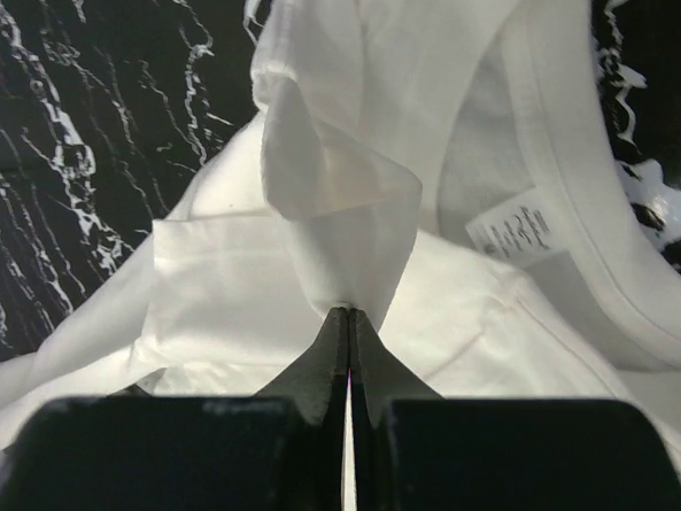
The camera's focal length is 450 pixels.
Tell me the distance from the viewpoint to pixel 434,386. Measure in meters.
0.220 m
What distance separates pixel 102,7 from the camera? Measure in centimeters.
27.2 cm
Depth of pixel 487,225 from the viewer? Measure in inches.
7.4 in
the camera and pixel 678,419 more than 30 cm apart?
no
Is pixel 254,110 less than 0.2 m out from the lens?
no
